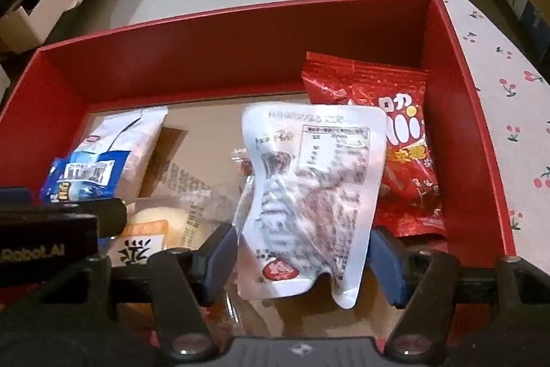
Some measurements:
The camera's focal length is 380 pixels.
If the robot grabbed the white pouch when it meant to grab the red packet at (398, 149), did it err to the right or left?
left

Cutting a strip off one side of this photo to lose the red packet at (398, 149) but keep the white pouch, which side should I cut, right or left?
right

